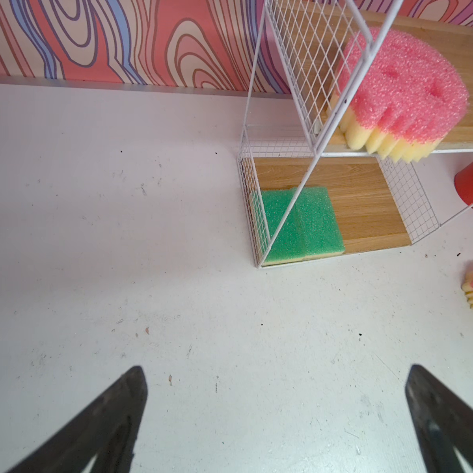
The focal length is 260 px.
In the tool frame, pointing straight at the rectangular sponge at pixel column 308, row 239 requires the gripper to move down.
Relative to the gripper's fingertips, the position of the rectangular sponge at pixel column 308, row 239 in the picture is higher.
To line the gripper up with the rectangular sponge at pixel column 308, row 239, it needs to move 0.05 m to the right.
